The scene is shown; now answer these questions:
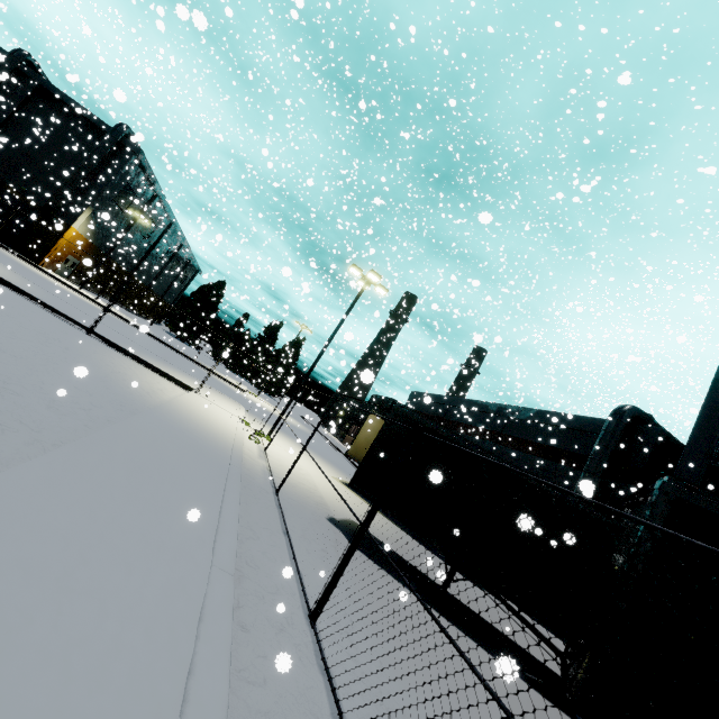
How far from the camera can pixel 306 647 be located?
4.37 meters

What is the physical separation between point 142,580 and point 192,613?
608 mm

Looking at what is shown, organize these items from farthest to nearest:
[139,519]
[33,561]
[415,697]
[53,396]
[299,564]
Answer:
[53,396], [299,564], [415,697], [139,519], [33,561]

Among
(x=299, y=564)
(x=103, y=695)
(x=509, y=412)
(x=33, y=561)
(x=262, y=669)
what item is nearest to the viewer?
(x=103, y=695)

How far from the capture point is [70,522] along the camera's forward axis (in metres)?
3.76

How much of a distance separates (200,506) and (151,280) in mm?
70002

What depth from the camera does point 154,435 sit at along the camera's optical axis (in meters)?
7.97

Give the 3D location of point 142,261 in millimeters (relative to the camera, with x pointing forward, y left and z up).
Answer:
(55656, 33655, 15219)

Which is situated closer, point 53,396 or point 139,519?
point 139,519

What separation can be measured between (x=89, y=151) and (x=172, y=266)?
3444cm

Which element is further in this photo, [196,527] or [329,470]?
[329,470]

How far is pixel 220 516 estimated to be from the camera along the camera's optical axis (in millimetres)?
5980

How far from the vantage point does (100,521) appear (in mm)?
4078

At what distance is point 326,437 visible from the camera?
147ft

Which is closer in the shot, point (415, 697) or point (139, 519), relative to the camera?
point (139, 519)

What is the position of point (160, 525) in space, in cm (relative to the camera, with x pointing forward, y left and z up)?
(473, 263, -218)

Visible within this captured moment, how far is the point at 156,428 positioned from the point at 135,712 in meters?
6.97

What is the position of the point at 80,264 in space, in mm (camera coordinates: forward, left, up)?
(42344, 32883, 11181)

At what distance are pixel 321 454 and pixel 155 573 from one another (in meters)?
23.4

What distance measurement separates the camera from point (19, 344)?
903cm

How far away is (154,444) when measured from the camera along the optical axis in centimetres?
743

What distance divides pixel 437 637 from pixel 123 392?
10.1 metres

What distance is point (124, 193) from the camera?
41.8 meters
